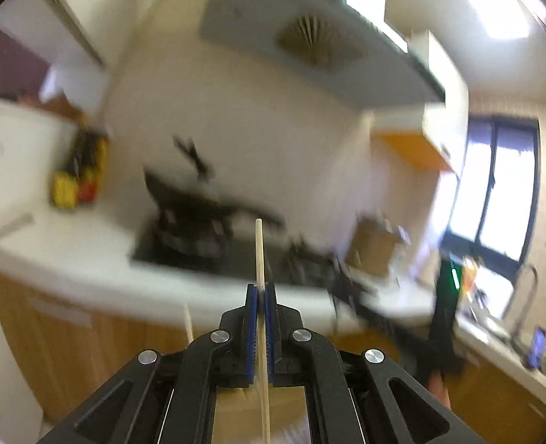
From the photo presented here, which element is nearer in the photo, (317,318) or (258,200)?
(317,318)

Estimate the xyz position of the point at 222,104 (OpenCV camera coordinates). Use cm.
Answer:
(-19.4, -47.0, 81.6)

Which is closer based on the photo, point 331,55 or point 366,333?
point 366,333

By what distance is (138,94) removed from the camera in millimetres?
678

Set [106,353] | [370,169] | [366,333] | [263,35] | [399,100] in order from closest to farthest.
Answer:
[106,353] → [366,333] → [263,35] → [399,100] → [370,169]

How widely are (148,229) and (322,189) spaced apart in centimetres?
79.0

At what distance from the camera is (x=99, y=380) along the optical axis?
0.312 meters

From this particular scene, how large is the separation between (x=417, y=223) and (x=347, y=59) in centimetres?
106.4

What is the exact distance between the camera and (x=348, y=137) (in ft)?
3.498

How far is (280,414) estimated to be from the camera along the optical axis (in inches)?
7.32

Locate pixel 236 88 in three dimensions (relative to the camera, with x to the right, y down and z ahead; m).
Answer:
(-0.141, -0.543, 0.818)

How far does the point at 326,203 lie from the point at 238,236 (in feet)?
1.609

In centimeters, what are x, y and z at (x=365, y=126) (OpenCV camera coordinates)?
(49.3, -51.2, 108.8)

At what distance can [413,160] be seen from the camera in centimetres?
121.7

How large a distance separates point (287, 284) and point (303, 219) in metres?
0.572

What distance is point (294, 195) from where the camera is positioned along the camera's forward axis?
1.036 meters

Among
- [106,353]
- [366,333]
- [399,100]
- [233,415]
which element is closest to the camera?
[233,415]

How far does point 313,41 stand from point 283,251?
79.3cm

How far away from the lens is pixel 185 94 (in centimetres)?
75.1

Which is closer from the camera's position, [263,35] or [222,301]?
[222,301]

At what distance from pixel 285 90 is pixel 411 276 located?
127.3cm

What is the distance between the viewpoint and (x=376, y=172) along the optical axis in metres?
1.191

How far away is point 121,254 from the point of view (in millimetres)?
390
